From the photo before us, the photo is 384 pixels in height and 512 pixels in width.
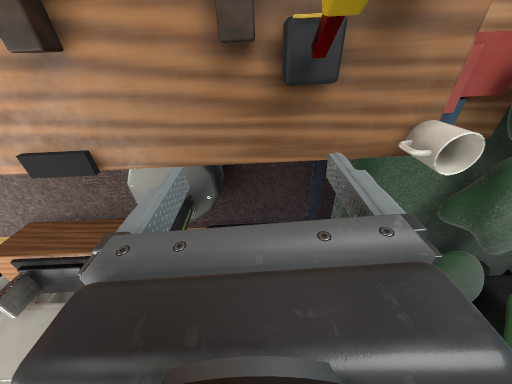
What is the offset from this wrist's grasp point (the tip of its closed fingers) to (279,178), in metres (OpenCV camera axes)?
(0.162, -0.077, 1.256)

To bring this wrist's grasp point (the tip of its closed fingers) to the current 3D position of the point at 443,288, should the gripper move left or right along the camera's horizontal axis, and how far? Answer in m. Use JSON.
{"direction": "right", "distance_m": 0.047}

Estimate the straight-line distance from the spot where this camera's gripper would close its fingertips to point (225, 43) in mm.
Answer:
335

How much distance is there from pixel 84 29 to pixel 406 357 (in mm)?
565

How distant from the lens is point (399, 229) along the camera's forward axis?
0.070 m

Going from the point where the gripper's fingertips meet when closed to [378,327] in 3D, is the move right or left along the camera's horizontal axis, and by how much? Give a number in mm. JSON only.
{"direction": "right", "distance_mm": 27}

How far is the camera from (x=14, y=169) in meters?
0.512

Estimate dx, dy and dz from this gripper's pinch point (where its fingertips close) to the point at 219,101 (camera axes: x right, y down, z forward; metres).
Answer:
(-0.077, -0.174, 0.272)

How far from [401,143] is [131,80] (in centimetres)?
58.1

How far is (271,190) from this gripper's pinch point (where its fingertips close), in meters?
1.314

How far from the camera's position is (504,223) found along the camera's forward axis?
82.4 centimetres

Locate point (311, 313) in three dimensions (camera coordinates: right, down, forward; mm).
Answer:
(13, 29, 50)

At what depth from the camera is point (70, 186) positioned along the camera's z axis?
142.1 centimetres

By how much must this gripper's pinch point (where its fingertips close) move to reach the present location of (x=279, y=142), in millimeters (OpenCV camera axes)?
(56, -101, 324)

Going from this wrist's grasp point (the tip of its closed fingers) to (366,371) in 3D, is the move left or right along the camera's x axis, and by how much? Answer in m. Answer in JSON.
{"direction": "right", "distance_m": 0.022}

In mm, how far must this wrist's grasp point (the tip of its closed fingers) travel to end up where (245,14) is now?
304

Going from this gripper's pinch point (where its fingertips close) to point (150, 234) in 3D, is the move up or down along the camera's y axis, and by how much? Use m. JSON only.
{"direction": "down", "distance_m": 0.033}

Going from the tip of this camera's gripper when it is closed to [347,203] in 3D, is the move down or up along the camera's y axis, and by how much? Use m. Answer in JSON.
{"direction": "down", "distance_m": 0.023}

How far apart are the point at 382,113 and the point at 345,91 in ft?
0.337

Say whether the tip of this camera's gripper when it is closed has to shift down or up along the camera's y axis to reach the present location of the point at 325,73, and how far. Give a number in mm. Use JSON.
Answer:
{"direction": "up", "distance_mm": 194}
